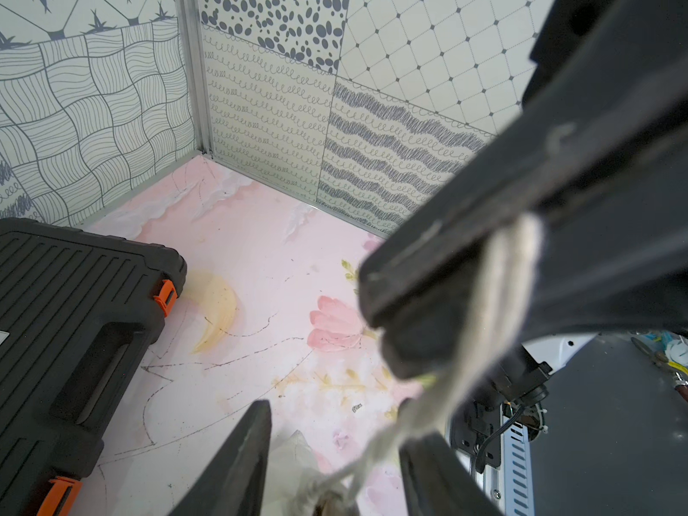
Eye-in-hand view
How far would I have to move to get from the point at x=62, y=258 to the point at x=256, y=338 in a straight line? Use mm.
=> roughly 292 mm
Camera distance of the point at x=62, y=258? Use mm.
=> roughly 395 mm
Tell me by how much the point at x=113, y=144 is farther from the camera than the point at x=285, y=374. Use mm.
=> roughly 99 mm
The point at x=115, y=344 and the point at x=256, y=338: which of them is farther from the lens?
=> the point at x=256, y=338
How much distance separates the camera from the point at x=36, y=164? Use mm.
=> roughly 442 mm
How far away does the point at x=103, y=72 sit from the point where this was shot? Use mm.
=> roughly 482 mm
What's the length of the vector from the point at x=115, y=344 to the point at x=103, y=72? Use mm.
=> roughly 439 mm
